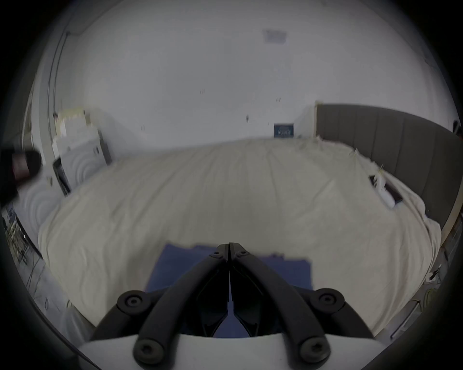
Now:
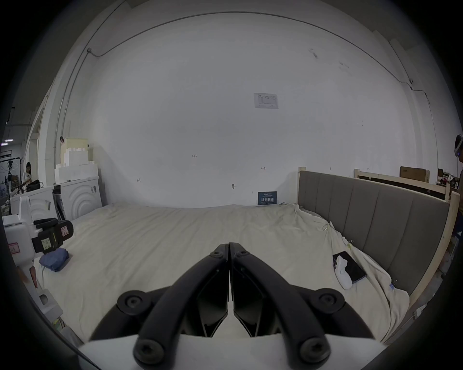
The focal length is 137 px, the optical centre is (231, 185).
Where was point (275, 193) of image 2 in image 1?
[292, 126]
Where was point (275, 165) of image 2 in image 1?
[290, 97]
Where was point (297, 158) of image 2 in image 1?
[313, 92]
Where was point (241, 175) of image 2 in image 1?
[254, 107]
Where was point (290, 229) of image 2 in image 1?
[317, 153]
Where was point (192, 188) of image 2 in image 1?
[201, 124]
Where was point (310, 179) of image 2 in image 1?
[329, 112]
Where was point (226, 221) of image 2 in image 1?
[246, 149]
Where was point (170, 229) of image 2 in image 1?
[184, 161]
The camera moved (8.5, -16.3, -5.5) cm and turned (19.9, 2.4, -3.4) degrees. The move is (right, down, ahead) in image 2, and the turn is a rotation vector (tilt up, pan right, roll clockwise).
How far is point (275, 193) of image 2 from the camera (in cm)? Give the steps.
Match in image 1: (292, 126)
Lens distortion: too large to triangulate
Depth by eye ≈ 122.2 cm
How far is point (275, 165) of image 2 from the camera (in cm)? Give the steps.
Match in image 1: (290, 97)
Lens distortion: too large to triangulate
Depth by eye ≈ 118.4 cm
